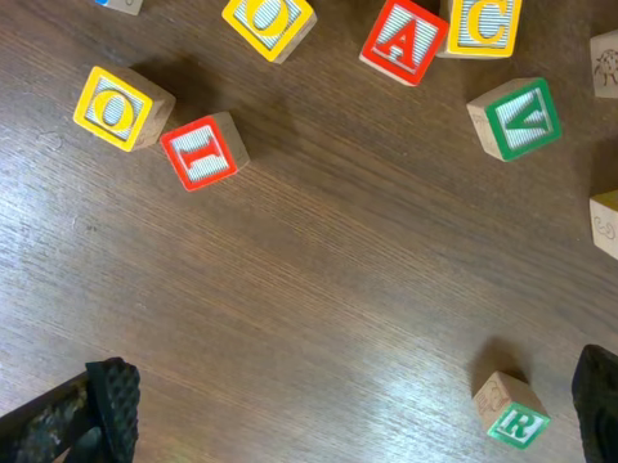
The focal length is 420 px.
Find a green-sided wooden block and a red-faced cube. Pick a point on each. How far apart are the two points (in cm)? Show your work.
Green-sided wooden block: at (515, 120), depth ≈ 19.8 cm
Red-faced cube: at (410, 31), depth ≈ 18.6 cm
Gap in the image plane ≈ 6.4 cm
Depth gap = 19.8 - 18.6 = 1.2 cm
Total distance = √(gap in the image plane² + depth gap²) = √(6.4² + 1.2²) = 6.5 cm
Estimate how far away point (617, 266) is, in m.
0.256
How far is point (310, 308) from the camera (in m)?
0.268
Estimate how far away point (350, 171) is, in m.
0.238
